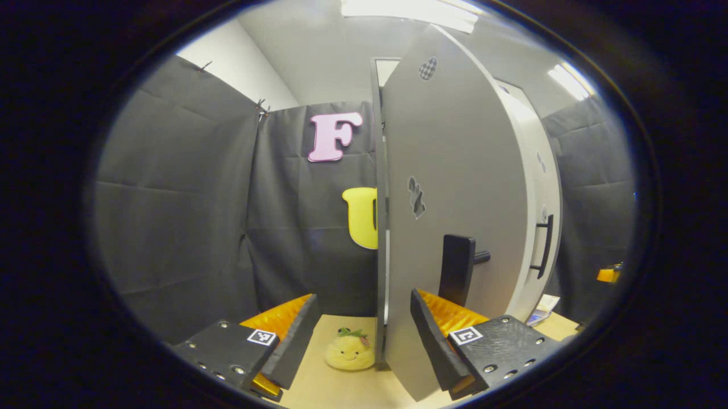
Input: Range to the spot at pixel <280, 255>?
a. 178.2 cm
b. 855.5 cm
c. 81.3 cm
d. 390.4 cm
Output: c
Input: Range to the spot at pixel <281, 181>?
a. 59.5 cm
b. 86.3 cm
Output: b
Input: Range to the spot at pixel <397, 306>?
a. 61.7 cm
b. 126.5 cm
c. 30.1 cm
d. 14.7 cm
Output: c
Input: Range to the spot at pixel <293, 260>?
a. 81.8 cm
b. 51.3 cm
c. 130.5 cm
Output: a
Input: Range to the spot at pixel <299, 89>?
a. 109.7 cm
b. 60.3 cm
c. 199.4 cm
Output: c
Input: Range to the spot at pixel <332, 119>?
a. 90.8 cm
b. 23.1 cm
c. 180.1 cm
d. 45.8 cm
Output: a
